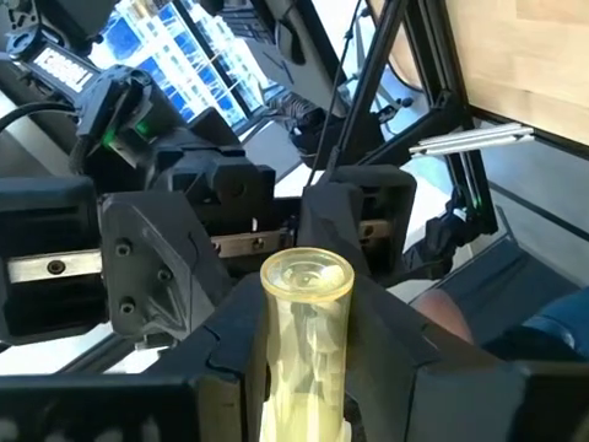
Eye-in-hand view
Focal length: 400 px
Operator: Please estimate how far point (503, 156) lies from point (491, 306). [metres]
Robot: 0.867 metres
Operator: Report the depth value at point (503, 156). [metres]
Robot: 2.161 metres
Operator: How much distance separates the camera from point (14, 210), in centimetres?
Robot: 14.2 centimetres
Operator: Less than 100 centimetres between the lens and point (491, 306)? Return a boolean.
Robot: False
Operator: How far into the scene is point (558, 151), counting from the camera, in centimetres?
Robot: 49.6 centimetres
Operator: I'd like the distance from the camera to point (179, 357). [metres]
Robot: 0.061 metres
